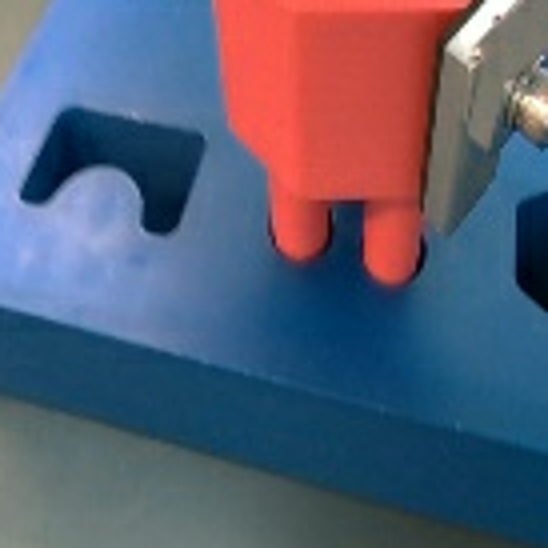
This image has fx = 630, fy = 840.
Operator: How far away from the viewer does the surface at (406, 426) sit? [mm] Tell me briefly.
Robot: About 154 mm from the camera.
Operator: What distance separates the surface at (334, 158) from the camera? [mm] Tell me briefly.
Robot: Close to 128 mm.
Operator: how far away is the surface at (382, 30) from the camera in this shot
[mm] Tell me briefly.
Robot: I'd estimate 106 mm.
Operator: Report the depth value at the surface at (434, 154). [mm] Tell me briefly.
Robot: That's 120 mm.
